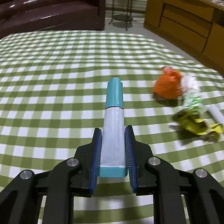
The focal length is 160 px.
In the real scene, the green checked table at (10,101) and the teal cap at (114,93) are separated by 18 centimetres, point to point.
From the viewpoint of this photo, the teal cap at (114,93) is 14 centimetres away.
